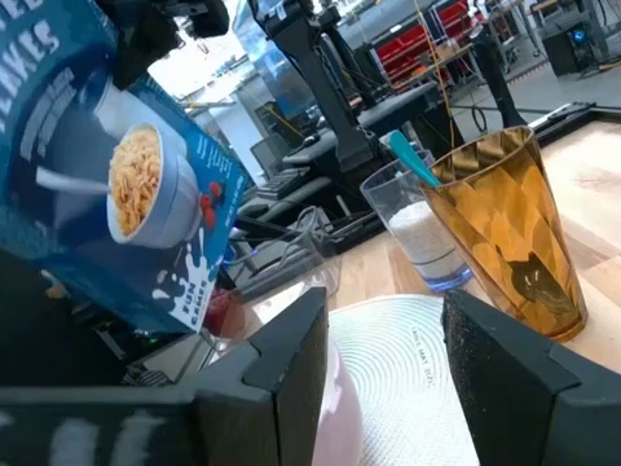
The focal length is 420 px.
Comparing pixel (102,67) with pixel (435,267), the nearer to the camera is pixel (102,67).
Pixel (511,237) appears at a camera distance of 28.0 cm.
In this image, the depth of pixel (1,337) is roughly 261.7 cm.
How much farther pixel (265,294) is than pixel (418,205) from the camera: 33.3 cm.
